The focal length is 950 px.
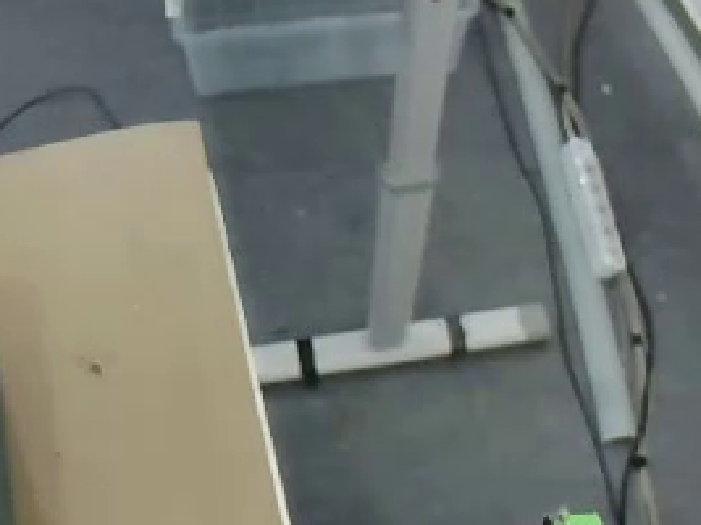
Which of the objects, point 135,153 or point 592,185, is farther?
point 592,185

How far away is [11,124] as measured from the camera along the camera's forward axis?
1.636 metres

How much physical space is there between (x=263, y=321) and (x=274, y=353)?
0.072m

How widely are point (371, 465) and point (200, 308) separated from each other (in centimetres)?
92.0

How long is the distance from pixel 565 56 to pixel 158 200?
4.680 feet

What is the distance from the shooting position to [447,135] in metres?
1.681

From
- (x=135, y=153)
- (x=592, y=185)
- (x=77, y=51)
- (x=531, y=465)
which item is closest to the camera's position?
(x=135, y=153)

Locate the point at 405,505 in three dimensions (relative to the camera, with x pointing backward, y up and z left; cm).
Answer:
(-130.0, -33.5, -7.9)

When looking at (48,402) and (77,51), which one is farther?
(77,51)

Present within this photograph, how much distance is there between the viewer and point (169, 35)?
175.5 centimetres

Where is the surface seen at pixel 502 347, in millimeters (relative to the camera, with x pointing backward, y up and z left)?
(-1436, -127, -231)

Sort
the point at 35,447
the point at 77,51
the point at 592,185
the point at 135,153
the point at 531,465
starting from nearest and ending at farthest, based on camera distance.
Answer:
the point at 35,447, the point at 135,153, the point at 531,465, the point at 592,185, the point at 77,51

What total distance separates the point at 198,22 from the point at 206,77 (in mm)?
109

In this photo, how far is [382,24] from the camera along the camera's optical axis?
5.292 feet

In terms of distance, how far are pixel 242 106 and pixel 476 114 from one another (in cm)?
41.8

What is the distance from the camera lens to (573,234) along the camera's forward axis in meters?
1.538

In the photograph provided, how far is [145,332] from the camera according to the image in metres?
0.449

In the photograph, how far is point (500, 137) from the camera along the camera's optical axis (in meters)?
1.679

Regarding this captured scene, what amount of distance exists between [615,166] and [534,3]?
1.353ft

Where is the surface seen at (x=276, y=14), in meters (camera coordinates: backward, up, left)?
(-1.649, 0.438, 0.125)

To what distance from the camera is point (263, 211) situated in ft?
5.199

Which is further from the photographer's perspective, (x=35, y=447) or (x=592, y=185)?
(x=592, y=185)

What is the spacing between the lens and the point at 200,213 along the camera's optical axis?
484 mm
